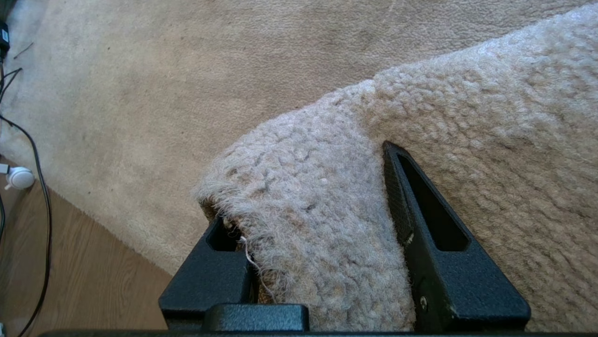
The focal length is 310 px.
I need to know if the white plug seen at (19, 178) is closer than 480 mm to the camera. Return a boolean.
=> false
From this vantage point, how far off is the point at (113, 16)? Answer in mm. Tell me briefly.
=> From the viewpoint of this photo, the point at (113, 16) is 787 mm away.
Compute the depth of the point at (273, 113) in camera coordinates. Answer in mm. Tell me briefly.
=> The point at (273, 113) is at a depth of 448 mm.
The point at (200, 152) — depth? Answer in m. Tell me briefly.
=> From where the picture was taken, the point at (200, 152) is about 0.51 m away.
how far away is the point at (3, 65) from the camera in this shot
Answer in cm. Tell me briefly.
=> The camera is separated from the point at (3, 65) by 118 cm.
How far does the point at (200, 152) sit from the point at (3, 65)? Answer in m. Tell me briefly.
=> The distance separating the point at (3, 65) and the point at (200, 152) is roughly 1.24 m.
